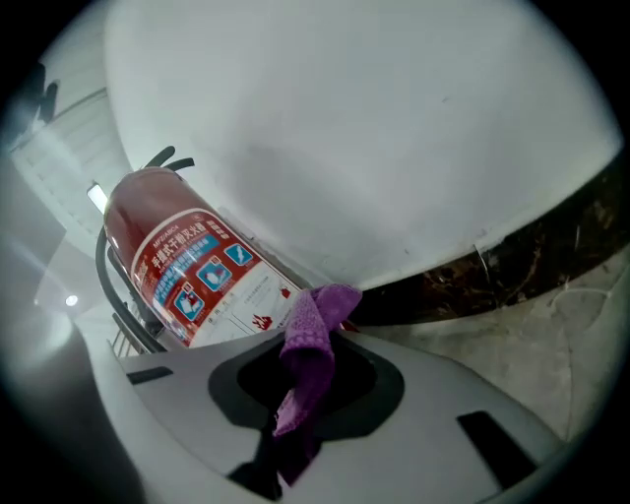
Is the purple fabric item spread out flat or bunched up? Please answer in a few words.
Bunched up
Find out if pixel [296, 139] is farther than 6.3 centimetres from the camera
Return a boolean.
true
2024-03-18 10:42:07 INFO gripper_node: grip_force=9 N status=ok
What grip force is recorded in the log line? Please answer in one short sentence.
The recorded grip force is 9 N.
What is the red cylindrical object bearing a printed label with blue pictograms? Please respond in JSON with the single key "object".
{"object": "fire extinguisher"}
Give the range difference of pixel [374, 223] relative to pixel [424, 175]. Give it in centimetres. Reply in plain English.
Roughly 5.1 centimetres.
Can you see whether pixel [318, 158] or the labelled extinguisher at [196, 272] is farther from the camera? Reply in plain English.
Probably pixel [318, 158].
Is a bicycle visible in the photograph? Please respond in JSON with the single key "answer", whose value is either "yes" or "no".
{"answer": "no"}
